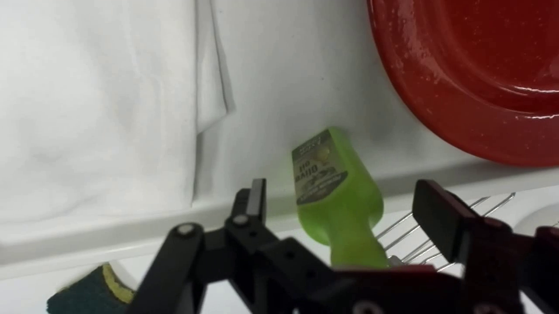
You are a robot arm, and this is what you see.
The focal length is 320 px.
**Need depth of pixel column 166, row 203 from the camera. [inches] Number only.**
9.0

**Are the camera and the white cloth @ column 101, row 109 more than 17 inches apart? (Y/N)**
N

**Figure out whether pixel column 227, row 13 or the olive oil bottle @ column 345, row 196 is nearer the camera.**
olive oil bottle @ column 345, row 196

**Could you estimate how far pixel column 211, row 154 is from the camera in inches? Number only.**
8.9

**Tell me the distance from the camera to pixel column 303, row 163. [inches] Number only.**
7.9

**Estimate the true distance between pixel column 227, row 13 and pixel column 303, row 163. [inches] Number only.**
4.0

**distance the olive oil bottle @ column 345, row 196 and the white cloth @ column 101, row 109
[inches] Number only.**
5.9

**What's the distance from my viewpoint to pixel column 78, row 163 in inches? Number only.**
7.9

